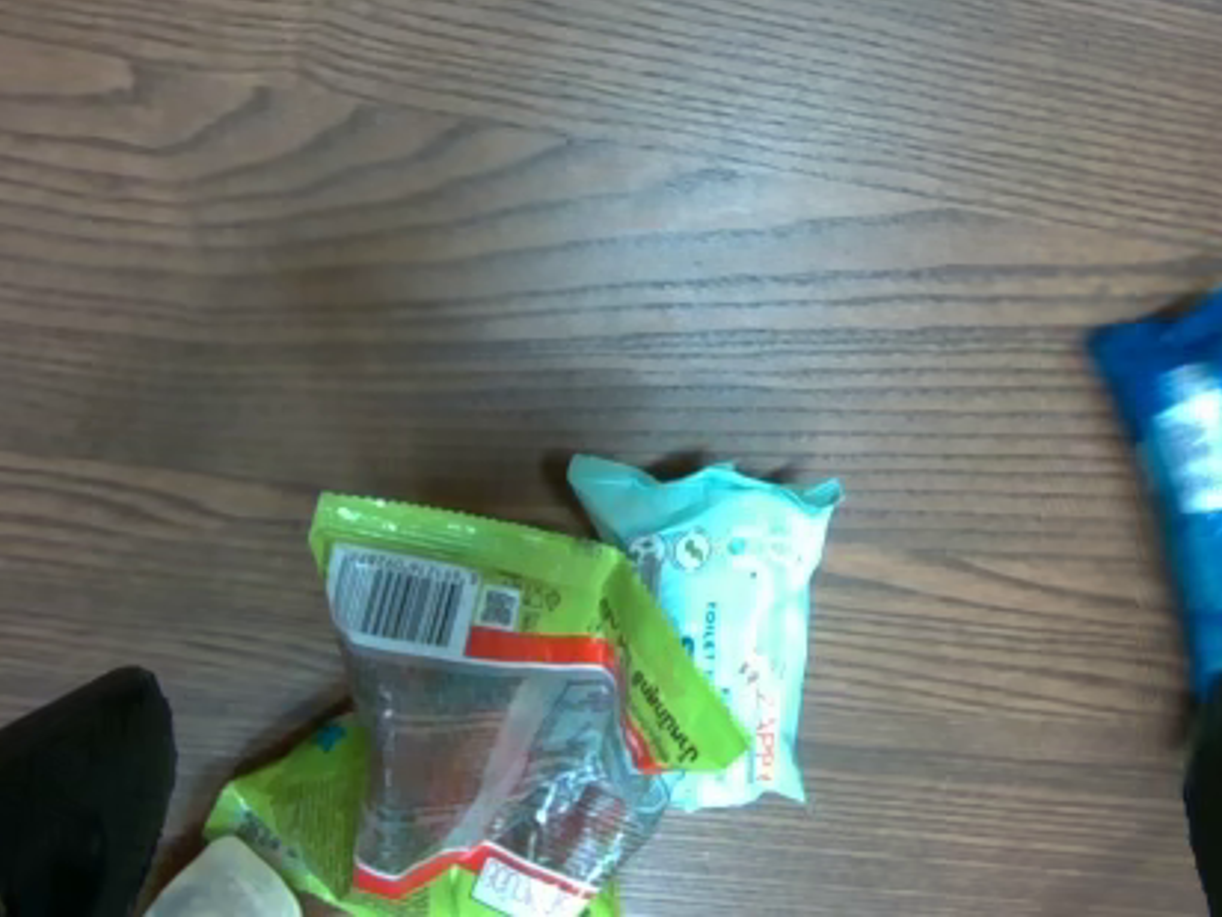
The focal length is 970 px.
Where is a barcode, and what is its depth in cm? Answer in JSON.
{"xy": [401, 600], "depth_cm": 24.4}
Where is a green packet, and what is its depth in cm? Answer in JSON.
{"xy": [532, 695], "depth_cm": 26.1}
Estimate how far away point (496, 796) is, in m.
0.272
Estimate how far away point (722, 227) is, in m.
0.318
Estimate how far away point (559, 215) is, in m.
0.310
